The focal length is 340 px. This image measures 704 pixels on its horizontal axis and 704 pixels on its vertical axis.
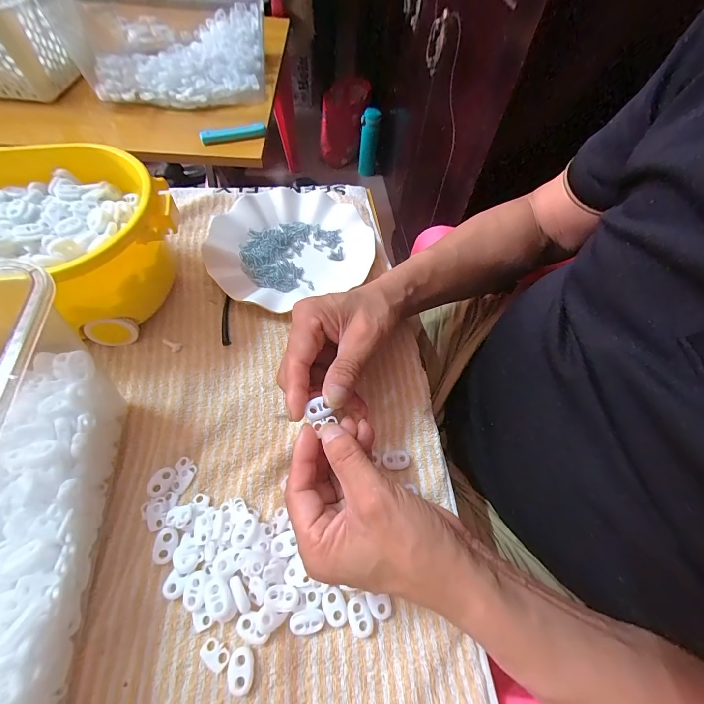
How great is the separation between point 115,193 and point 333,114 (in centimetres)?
118.1

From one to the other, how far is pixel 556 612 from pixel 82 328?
1.314 ft

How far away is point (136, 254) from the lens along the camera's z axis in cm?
27.1

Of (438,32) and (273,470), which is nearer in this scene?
(273,470)

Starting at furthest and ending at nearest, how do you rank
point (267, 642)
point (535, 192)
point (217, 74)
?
1. point (217, 74)
2. point (535, 192)
3. point (267, 642)

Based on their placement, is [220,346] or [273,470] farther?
[220,346]

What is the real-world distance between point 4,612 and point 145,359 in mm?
190

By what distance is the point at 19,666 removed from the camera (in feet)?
0.55

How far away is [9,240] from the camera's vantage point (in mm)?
269

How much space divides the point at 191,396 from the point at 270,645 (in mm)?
193

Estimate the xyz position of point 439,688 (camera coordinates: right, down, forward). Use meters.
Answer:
(0.056, 0.213, 0.214)

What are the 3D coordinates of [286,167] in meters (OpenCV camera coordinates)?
(-0.262, -0.734, 1.342)

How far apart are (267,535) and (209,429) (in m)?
0.10

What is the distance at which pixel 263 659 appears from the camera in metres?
0.21

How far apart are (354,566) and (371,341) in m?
0.14

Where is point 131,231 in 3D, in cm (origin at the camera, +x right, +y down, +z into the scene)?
(-16.6, -9.1, 25.3)

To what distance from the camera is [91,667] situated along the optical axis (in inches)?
8.14

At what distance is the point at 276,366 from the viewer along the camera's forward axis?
0.32 meters

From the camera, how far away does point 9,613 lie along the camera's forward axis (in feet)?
0.59

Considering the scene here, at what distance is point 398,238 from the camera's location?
1.04 meters

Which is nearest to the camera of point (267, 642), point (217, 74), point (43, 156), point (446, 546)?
point (446, 546)

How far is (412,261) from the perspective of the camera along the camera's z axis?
0.32m

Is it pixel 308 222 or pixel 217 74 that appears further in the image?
pixel 217 74
